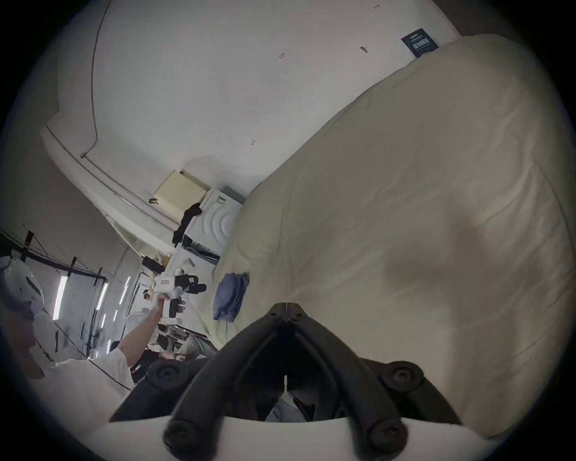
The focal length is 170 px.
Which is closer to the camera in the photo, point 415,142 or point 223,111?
point 415,142

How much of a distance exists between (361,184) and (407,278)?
0.747 ft

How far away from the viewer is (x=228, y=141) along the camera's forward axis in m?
1.182

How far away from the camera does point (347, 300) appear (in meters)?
0.233

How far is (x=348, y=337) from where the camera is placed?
196mm

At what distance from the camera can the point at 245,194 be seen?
5.512 ft

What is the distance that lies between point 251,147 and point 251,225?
2.287 feet

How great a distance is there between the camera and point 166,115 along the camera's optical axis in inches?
39.09

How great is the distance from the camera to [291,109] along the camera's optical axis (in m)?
0.885

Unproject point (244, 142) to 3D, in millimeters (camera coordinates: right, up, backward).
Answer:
(-329, 678, -1164)

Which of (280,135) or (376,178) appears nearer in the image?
(376,178)

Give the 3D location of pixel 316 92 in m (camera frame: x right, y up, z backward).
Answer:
(0.160, 0.791, -0.758)

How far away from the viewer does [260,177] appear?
4.711ft

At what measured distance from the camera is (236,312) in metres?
0.498

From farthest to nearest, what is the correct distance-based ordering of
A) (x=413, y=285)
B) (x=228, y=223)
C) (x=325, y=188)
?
(x=228, y=223)
(x=325, y=188)
(x=413, y=285)

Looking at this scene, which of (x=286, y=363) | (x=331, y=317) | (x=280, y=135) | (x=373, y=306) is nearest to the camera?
(x=286, y=363)

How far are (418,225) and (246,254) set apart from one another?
2.120ft

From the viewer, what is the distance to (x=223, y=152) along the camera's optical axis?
1288 mm

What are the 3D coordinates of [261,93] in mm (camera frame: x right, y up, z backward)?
(-164, 848, -822)

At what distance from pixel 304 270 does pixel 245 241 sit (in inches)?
21.35

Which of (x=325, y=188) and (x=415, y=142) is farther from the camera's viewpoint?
(x=325, y=188)

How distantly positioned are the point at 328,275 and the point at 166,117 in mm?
1713

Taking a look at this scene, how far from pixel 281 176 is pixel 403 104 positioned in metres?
0.715
